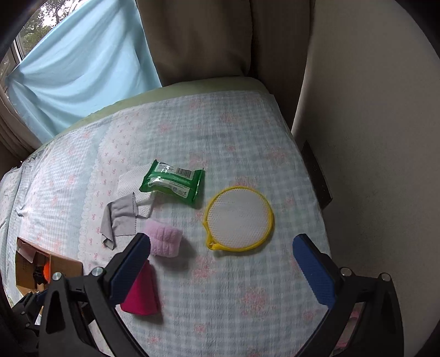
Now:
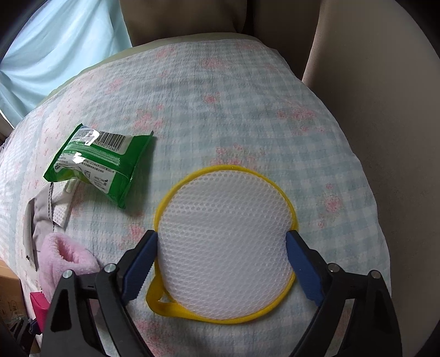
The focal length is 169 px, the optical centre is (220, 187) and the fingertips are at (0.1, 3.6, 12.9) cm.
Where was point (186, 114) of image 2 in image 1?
[219, 158]
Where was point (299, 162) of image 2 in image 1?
[274, 182]
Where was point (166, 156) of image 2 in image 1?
[211, 180]
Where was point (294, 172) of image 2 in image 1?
[271, 187]
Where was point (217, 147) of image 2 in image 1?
[235, 176]
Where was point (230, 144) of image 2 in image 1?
[241, 175]
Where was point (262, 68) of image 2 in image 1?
[259, 122]
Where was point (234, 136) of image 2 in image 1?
[243, 171]
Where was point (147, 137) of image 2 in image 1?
[201, 171]
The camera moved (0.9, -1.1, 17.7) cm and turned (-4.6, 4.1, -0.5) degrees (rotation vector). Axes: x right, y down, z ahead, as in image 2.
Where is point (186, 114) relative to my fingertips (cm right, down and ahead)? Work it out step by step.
Same point in image 1: (219, 158)
Lens distortion: too large to triangulate
Estimated depth ≈ 16.8 cm
Right of the camera ≈ -3.7 cm
Down from the camera ≈ -7.8 cm
Offset = (right, down, depth) - fingertips = (-3.7, -7.8, 16.8) - (0.1, 3.6, 12.9) = (-3.8, -11.4, 3.9) cm
Between the fingers? no
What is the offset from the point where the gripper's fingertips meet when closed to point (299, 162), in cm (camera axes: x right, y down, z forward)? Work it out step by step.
Same point in image 1: (274, 182)
Lens distortion: too large to triangulate
Estimated depth ≈ 13.8 cm
Right of the camera ≈ 7.1 cm
Down from the camera ≈ -2.2 cm
Offset = (right, down, depth) - fingertips = (7.1, -2.2, 13.8) - (0.1, 3.6, 12.9) = (7.0, -5.8, 0.9) cm
Between the fingers? no
